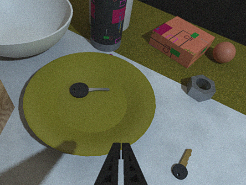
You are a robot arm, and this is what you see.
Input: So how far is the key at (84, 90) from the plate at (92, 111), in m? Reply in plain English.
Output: Somewhere around 0.038 m.
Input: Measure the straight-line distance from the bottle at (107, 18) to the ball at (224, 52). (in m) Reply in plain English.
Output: It comes to 0.220 m.
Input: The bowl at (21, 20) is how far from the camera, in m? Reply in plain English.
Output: 0.376 m.
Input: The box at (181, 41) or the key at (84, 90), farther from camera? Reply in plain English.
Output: The box sits farther back.
